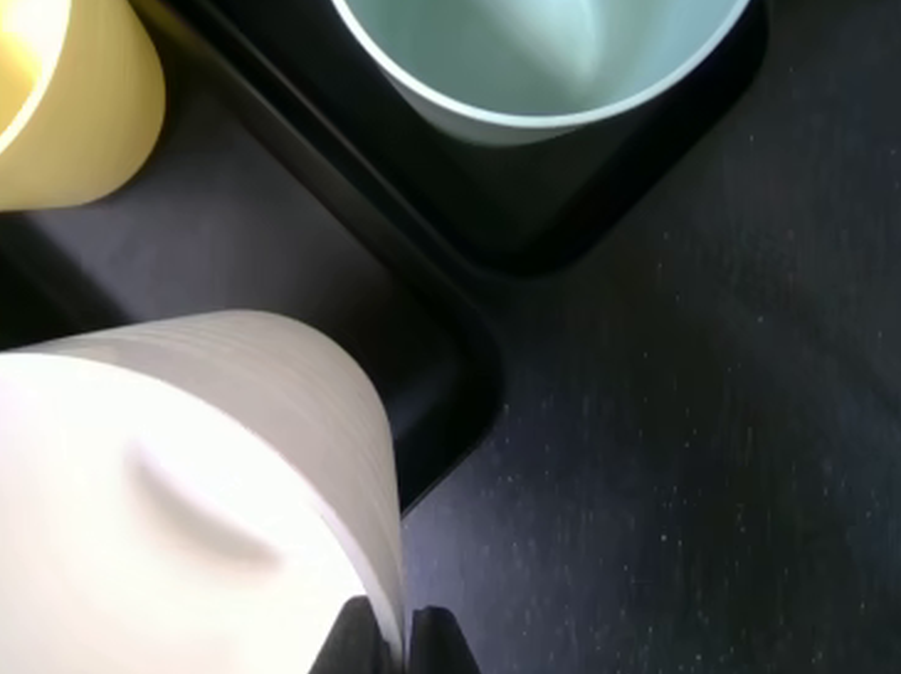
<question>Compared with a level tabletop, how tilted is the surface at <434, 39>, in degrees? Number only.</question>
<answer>11</answer>
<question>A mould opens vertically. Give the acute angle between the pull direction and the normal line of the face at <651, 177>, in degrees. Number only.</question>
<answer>0</answer>
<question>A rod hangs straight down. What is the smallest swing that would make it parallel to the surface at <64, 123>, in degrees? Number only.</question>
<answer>8</answer>
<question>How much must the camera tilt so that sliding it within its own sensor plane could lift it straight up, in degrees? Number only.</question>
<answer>86</answer>
